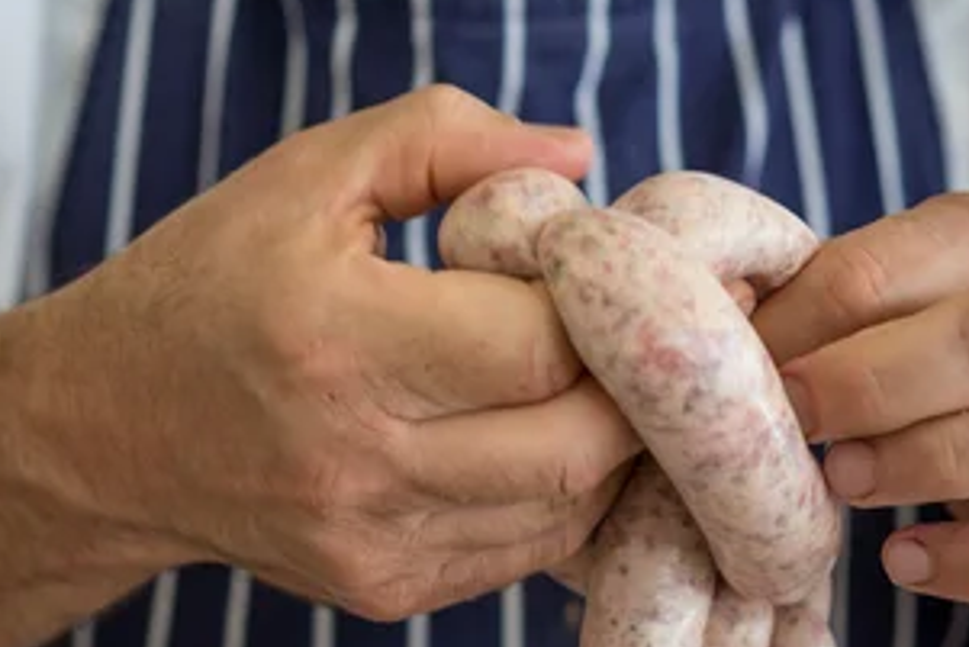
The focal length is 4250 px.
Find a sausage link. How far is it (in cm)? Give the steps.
Location: (696, 397)
Endpoints: (577, 214), (812, 587)
Size in the image = √((812 - 577)² + (587 - 214)²) = 441 px
Physical size ≈ 9.9 cm
Depth = focal length · physical size / size in the image = 4250 · 9.9 / 441 = 95.4 cm
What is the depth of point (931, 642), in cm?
127.9
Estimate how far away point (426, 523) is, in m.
1.024
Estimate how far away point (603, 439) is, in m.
0.984
